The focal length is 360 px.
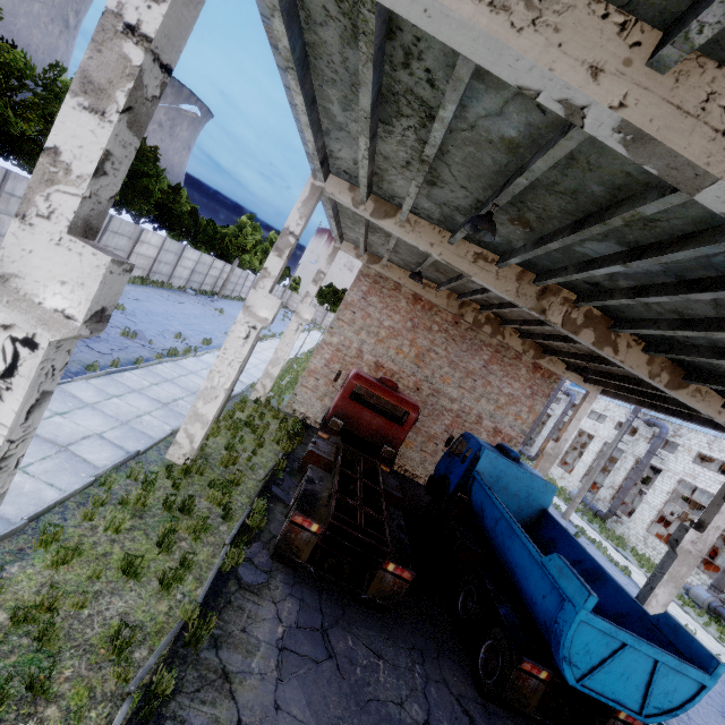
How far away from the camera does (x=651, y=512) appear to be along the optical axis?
29.9m

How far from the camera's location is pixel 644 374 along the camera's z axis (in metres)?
8.96

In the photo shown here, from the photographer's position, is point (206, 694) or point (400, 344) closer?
point (206, 694)

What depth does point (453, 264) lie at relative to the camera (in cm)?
862

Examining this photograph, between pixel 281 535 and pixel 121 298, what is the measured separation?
18.8 metres

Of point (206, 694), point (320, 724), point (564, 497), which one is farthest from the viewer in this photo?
point (564, 497)

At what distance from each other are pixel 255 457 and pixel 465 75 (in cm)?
1082

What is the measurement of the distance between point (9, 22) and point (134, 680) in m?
113

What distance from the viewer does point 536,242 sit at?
6.75 meters

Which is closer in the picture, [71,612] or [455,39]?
[455,39]

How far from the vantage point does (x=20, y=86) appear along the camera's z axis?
56.4 ft

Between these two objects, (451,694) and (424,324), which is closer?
(451,694)

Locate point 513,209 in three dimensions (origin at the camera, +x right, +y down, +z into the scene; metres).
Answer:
(2.57, -2.61, 6.15)

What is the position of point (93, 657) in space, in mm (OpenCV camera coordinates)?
(-3430, 3762, 4621)

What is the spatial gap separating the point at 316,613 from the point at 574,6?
8.96 metres

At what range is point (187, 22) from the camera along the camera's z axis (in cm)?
275

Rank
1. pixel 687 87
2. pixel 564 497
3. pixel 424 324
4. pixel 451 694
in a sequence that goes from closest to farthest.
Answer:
pixel 687 87 → pixel 451 694 → pixel 424 324 → pixel 564 497

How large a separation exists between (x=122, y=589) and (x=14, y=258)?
17.3 feet

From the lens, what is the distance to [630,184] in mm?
4293

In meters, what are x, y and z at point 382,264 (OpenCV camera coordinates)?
(0.83, -4.12, 15.26)

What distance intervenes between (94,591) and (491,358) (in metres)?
15.5

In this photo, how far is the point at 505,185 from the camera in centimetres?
526

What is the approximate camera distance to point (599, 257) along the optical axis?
21.0 ft
